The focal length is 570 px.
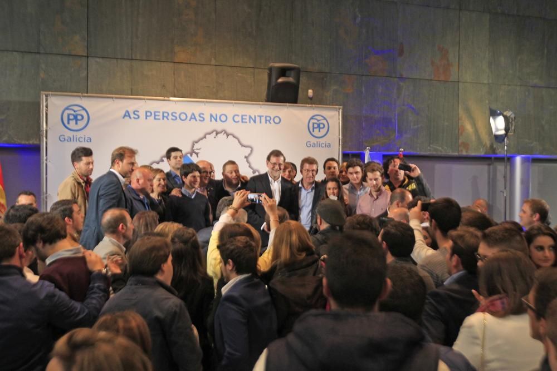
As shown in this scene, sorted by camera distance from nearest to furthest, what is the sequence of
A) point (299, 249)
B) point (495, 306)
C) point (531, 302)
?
point (531, 302), point (495, 306), point (299, 249)

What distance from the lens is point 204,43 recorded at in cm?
816

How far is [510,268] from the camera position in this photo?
206 cm

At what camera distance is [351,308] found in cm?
140

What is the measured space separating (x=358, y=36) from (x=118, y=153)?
5272 millimetres

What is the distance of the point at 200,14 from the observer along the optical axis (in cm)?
812

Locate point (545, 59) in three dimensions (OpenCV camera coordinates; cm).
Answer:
(455, -216, 977)

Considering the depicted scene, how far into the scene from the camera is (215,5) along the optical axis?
816cm

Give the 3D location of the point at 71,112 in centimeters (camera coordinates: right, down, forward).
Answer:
(-246, -87, 679)

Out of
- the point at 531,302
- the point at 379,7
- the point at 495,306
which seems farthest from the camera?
the point at 379,7

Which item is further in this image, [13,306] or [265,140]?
[265,140]

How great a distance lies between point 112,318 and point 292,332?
0.60 meters

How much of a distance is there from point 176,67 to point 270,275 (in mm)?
5802

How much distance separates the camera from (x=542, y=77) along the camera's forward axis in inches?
384

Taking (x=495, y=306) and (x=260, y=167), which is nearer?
(x=495, y=306)

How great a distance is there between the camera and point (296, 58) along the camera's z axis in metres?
8.59

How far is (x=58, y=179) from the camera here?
662cm

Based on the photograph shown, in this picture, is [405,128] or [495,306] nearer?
[495,306]

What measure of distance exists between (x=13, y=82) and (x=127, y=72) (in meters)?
1.45

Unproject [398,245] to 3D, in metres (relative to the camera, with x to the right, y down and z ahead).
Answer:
(0.61, 0.30, 2.88)

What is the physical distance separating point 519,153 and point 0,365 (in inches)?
356

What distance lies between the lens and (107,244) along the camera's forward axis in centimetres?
311

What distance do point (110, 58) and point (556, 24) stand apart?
7.48 meters
